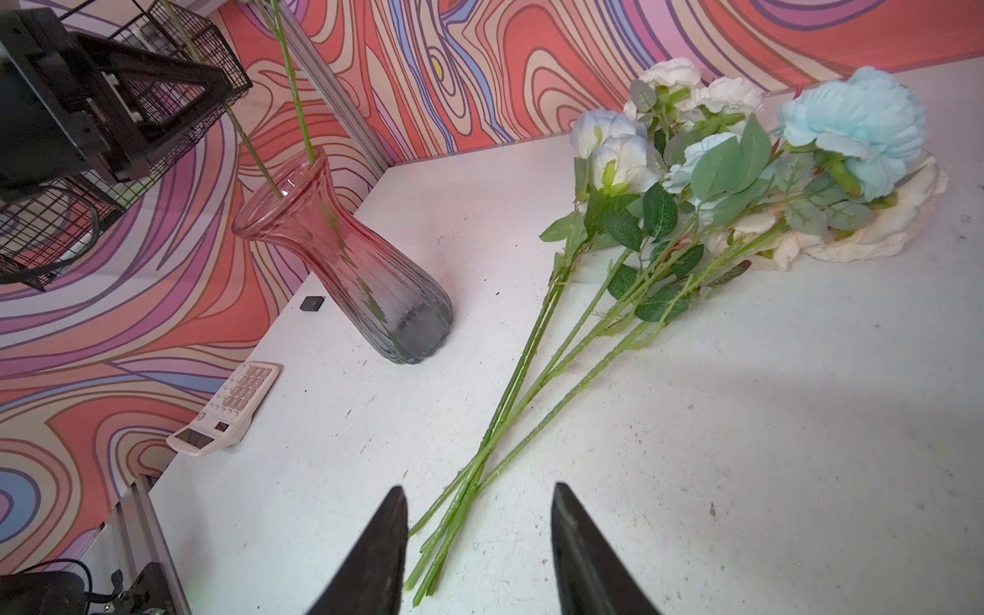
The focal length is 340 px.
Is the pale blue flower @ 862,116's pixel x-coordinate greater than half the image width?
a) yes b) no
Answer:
a)
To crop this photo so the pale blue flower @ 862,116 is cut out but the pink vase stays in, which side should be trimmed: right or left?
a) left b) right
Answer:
b)
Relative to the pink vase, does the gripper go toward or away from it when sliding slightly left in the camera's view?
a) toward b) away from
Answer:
a)
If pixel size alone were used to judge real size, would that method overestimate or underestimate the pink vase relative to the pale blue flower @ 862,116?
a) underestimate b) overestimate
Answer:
a)
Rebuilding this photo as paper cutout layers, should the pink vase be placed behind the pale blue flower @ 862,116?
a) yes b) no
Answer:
a)
